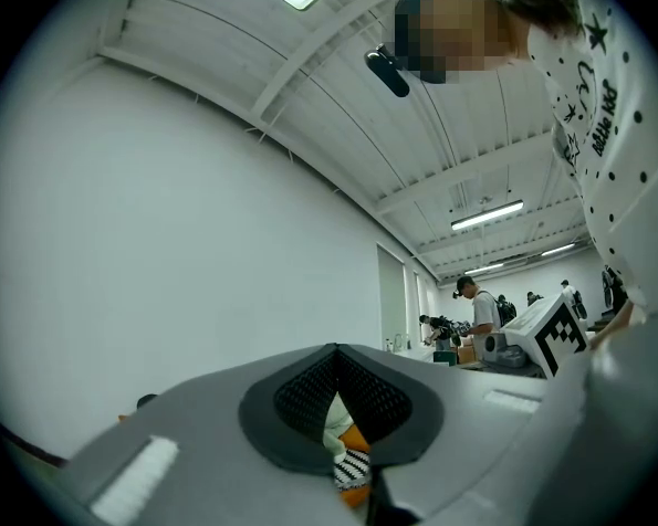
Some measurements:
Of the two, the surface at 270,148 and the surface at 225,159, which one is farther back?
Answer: The surface at 270,148.
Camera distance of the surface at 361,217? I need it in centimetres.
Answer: Approximately 229 centimeters.
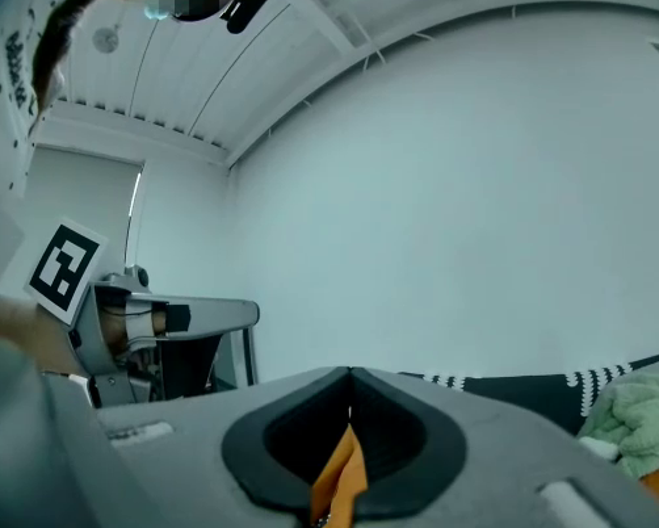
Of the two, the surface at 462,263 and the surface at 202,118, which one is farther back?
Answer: The surface at 202,118.
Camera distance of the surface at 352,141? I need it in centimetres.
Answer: Approximately 114 centimeters.
